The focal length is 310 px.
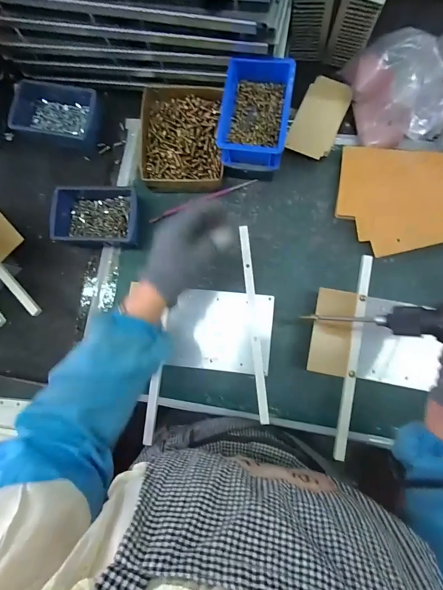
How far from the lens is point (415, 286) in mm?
505

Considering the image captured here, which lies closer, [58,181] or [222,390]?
[222,390]

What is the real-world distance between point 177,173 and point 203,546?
1.633 feet

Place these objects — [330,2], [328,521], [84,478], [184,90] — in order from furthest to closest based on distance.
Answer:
1. [184,90]
2. [330,2]
3. [84,478]
4. [328,521]

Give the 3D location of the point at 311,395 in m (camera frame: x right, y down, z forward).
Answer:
(0.140, 0.157, 0.482)

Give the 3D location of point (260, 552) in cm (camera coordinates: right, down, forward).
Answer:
(2.5, 16.7, 20.0)

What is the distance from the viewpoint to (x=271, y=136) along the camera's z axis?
1.596 feet

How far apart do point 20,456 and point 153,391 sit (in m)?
0.205

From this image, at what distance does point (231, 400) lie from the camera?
49.9cm

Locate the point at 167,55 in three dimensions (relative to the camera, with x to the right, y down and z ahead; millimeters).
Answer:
(-89, -397, 511)

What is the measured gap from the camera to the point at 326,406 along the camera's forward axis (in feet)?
1.535

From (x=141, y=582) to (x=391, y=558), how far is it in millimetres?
173

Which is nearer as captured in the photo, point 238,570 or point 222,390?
point 238,570

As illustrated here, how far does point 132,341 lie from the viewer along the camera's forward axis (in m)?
0.309

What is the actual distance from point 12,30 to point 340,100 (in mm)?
559

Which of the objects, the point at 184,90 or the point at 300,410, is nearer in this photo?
the point at 300,410

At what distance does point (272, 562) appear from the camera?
196 mm

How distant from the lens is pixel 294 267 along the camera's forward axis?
52.0 cm

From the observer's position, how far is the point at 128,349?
308 millimetres

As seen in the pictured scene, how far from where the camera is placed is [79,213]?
55.7cm

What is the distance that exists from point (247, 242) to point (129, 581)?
394 millimetres

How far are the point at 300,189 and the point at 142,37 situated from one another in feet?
1.149

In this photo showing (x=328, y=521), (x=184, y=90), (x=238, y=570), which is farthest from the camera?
(x=184, y=90)
